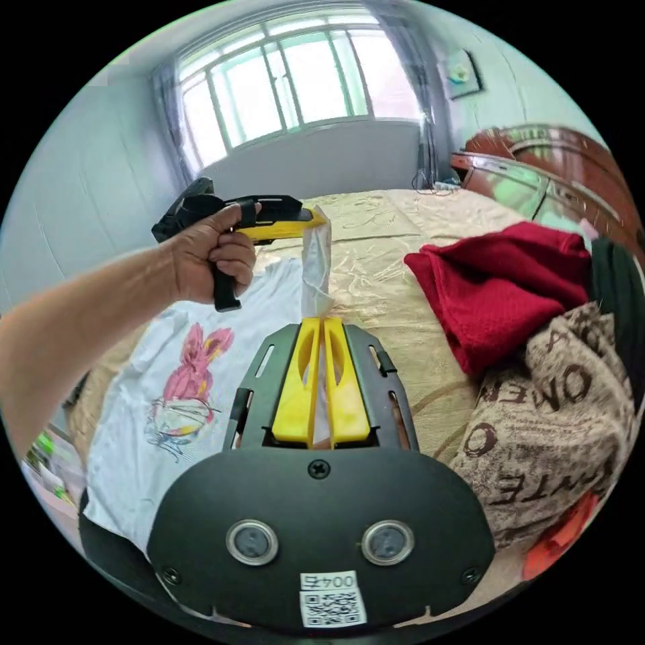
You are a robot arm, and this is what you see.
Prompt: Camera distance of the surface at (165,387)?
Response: approx. 30.2 cm

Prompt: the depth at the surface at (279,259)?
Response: approx. 57.7 cm

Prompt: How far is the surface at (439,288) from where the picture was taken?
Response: approx. 31.6 cm

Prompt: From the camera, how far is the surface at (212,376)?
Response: approx. 30.8 cm

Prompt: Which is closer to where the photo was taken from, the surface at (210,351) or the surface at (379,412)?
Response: the surface at (379,412)

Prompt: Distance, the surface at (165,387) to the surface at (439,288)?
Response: approx. 58.9 cm

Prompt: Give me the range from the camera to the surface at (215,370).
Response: approx. 31.7 cm

